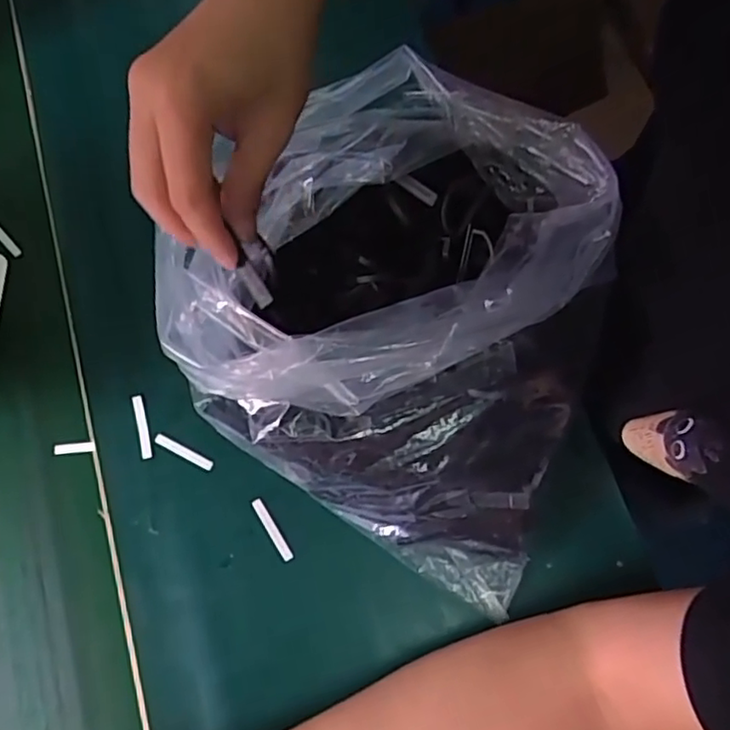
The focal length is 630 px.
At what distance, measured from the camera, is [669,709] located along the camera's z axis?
11.62 inches

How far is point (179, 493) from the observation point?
0.44 m

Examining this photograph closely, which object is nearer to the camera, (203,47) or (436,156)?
(203,47)

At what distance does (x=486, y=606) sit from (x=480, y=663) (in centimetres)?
5.6

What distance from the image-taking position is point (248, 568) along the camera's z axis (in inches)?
16.72

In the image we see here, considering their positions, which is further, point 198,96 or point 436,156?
point 436,156

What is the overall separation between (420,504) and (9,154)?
522mm

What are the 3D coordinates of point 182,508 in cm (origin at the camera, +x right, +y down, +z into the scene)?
(-12.6, 9.9, 43.8)

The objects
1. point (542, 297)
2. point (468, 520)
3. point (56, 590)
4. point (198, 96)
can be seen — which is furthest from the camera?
point (56, 590)

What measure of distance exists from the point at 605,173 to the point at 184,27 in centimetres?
24.7

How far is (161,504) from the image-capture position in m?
0.44

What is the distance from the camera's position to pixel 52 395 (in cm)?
48.4

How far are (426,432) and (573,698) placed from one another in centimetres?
15.7

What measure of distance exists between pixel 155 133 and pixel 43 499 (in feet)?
1.01

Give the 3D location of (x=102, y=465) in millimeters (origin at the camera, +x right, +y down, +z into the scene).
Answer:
(-184, 71, 443)

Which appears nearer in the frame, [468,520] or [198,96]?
[198,96]

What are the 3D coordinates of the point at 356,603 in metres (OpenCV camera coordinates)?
(-0.006, 0.158, 0.419)

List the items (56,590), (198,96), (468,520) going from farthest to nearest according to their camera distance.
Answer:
1. (56,590)
2. (468,520)
3. (198,96)

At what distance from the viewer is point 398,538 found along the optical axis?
406 mm

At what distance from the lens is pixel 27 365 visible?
0.48 meters

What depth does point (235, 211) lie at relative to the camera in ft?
1.00

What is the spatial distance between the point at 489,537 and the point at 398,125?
0.28m

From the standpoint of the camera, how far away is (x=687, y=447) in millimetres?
332
